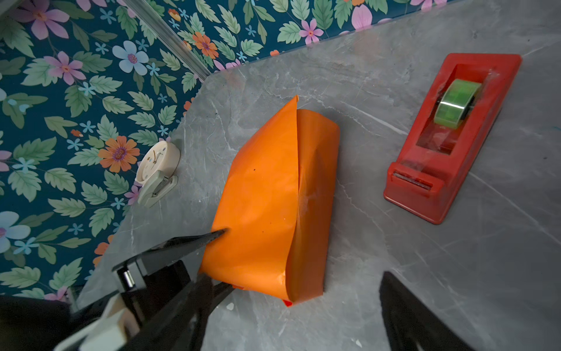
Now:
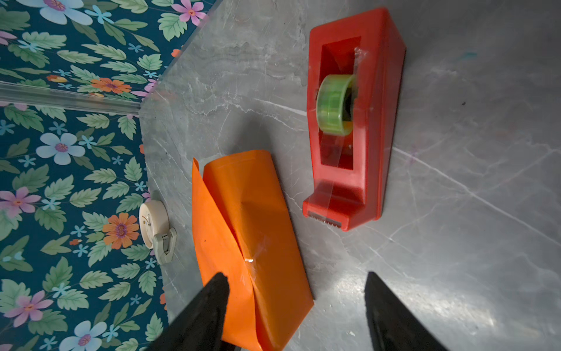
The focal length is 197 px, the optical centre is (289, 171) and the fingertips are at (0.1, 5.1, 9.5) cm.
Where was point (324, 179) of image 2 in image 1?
[414, 159]
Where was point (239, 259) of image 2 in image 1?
[291, 192]
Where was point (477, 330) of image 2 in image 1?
out of view
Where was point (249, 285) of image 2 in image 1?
[292, 220]
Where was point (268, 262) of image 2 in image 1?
[313, 213]
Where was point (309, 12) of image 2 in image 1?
[420, 65]
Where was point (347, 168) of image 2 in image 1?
[446, 153]
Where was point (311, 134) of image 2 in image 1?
[418, 118]
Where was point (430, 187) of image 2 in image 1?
[499, 212]
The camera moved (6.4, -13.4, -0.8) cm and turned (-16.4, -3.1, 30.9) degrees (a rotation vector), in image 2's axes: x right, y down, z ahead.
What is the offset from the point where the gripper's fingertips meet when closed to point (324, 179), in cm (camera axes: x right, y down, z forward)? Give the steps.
Match in image 1: (414, 159)
Lens distortion: small
Corrected for the turn = (414, 159) rotated by (16.4, 3.1, -30.9) degrees = (401, 23)
Disparity in y = 23 - 179 = -156 px
Pixels from centre = 23 - 171 = -148 px
Depth = (focal length * move down - pixels from centre * move ahead) / disparity = (197 * (-13.4) - (-148) * (-0.8)) / (-156) = (-2639.8 - 118.4) / (-156) = -2758.2 / (-156) = 17.7 cm
Right of the camera = (x - centre x) * depth / focal length = (324 - 289) * 17.7 / 197 = 3.1 cm
Down from the camera = (y - centre y) * depth / focal length = (179 - 171) * 17.7 / 197 = 0.7 cm
From the fingertips = (right, down, depth) - fingertips = (3.1, 0.7, 17.7) - (0.1, 5.1, 9.5) = (3.0, -4.4, 8.2) cm
Between the fingers? no
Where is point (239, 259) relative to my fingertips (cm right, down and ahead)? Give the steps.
Match in image 1: (291, 192)
Lens distortion: small
Corrected for the turn = (291, 192) rotated by (16.4, 3.1, -30.9) degrees = (297, 131)
Disparity in y = 131 - 259 = -128 px
Pixels from centre = 131 - 171 = -40 px
Depth = (focal length * move down - pixels from centre * move ahead) / disparity = (197 * (-13.4) - (-40) * (-0.8)) / (-128) = (-2639.8 - 32) / (-128) = -2671.8 / (-128) = 20.9 cm
Right of the camera ~ -5.3 cm
Down from the camera ~ 8.8 cm
From the fingertips = (right, down, depth) - fingertips = (-5.3, 8.8, 20.9) - (0.1, 5.1, 9.5) = (-5.4, 3.7, 11.4) cm
Between the fingers? no
